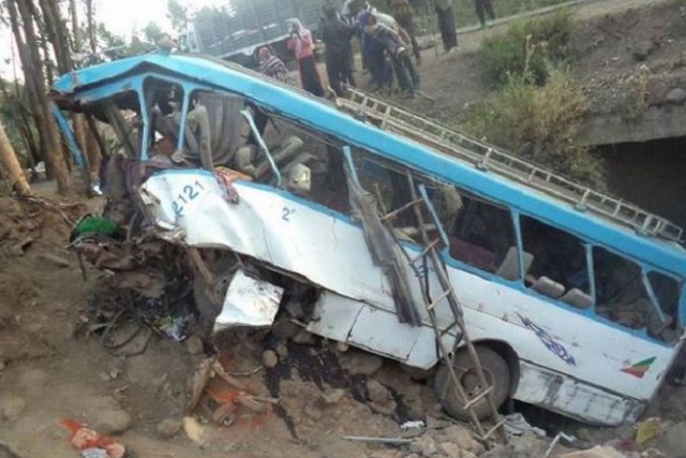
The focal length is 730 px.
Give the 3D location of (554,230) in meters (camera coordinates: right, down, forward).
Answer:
(1.86, 0.01, 6.45)

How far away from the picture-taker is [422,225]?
5924 millimetres

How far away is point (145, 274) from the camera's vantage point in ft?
20.3

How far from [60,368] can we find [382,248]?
288cm

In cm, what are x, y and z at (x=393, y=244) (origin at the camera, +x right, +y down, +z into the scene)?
(40, 12, 577)

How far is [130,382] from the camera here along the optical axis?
6047 mm

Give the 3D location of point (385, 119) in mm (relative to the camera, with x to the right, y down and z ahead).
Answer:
(361, -931, 6232)

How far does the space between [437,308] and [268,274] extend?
1.43m

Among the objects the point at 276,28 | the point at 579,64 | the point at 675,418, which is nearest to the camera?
the point at 675,418

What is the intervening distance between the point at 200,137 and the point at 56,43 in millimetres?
6906

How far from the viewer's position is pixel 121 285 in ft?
20.3

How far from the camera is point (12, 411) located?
535 cm

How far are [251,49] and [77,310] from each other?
12.1 m

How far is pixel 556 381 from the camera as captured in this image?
21.8ft

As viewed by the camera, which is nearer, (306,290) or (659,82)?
(306,290)

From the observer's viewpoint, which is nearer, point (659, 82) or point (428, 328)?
point (428, 328)

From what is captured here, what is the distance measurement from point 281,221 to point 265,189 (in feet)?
0.93

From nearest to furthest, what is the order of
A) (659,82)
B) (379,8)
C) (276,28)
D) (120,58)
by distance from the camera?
(120,58) < (659,82) < (276,28) < (379,8)

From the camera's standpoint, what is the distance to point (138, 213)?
6190mm

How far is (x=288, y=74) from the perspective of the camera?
46.5 ft

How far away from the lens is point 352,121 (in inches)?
229

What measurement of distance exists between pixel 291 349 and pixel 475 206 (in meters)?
1.96
